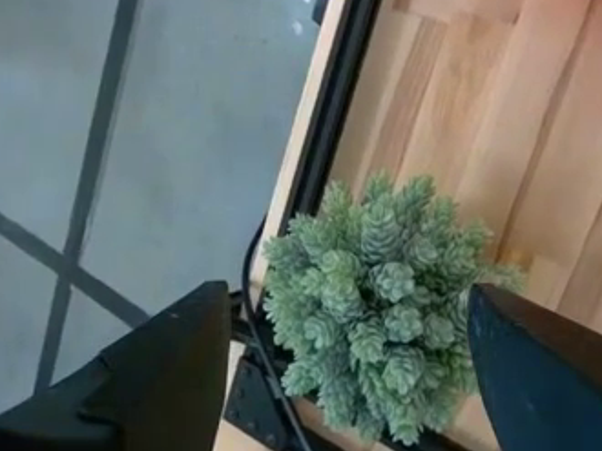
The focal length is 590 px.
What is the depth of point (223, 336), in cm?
9.9
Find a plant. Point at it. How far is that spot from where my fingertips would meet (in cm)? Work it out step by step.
Where the fingertips would meet: at (351, 308), depth: about 11.0 cm
Plant: at (376, 304), depth: about 31.9 cm
Forward = object depth - fingertip depth = 31.9 - 11.0 = 20.9 cm
Right of the fingertips: about 3.3 cm
Down from the fingertips: about 3.4 cm
Total distance = sqrt(forward^2 + right^2 + down^2) = sqrt(20.9^2 + 3.3^2 + 3.4^2) = 21.4 cm
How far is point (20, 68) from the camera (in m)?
1.922
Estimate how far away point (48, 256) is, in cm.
193.8
